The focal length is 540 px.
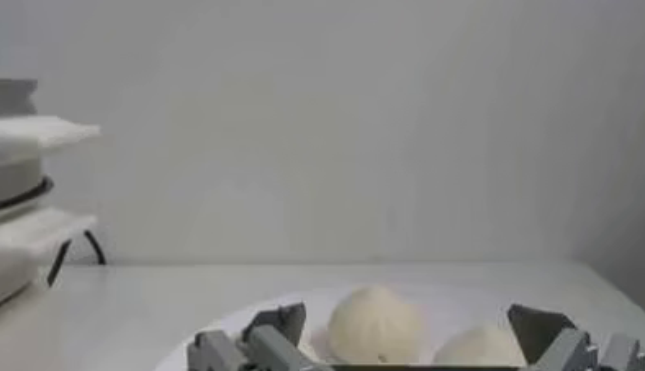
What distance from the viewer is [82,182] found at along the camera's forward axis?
68.7cm

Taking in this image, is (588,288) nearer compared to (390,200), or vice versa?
(588,288)

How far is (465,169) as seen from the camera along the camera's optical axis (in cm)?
64.6

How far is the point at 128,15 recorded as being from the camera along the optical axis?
2.095 feet

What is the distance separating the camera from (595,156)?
631 millimetres

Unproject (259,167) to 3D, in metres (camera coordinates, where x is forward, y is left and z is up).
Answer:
(0.665, 0.073, 0.021)

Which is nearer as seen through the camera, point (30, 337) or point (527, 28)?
point (30, 337)

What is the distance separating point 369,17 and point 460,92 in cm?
13.7

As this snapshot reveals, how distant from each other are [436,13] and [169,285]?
41.5cm

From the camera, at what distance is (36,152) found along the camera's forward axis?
0.310m

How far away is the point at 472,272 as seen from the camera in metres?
0.625

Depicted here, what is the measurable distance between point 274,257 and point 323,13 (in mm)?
296

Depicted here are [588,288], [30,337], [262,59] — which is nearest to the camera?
[30,337]

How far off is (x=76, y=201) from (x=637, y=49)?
695mm

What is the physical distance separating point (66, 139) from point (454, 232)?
0.466 m

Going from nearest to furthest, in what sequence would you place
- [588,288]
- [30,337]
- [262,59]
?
[30,337] → [588,288] → [262,59]

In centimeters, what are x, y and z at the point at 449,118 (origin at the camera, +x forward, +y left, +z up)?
(63.5, -15.2, 8.0)

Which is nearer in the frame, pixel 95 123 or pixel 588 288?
pixel 588 288

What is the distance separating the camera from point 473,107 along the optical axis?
63.0 cm

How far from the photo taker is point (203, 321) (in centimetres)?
48.8

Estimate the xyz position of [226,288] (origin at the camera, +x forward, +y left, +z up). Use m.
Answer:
(0.566, 0.095, -0.105)

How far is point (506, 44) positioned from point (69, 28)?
499mm

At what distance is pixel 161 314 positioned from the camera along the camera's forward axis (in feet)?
1.649
